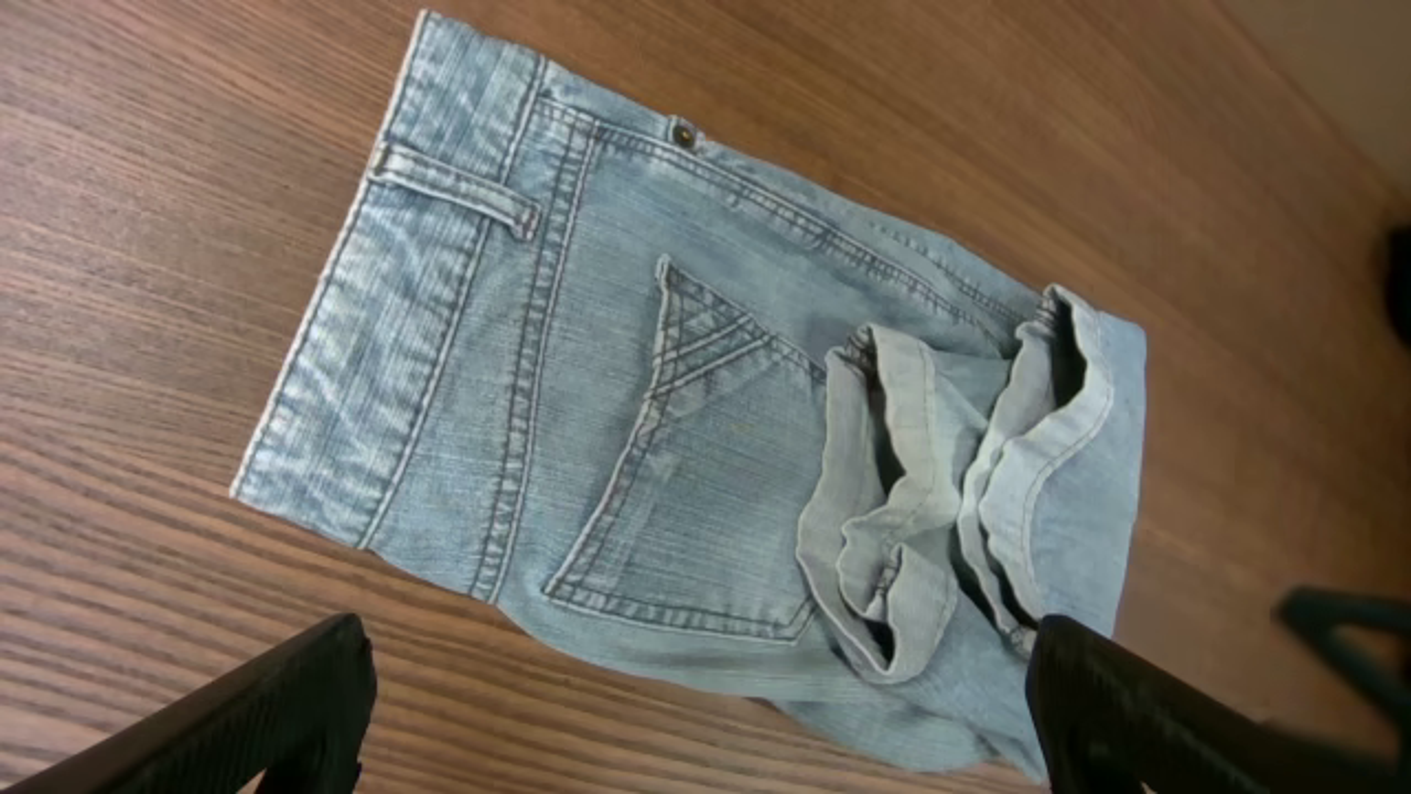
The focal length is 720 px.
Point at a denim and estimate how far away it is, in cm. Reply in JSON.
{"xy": [677, 406], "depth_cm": 27.2}
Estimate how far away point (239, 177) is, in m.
0.238
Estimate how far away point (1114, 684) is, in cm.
7.6
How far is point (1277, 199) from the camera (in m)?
0.526
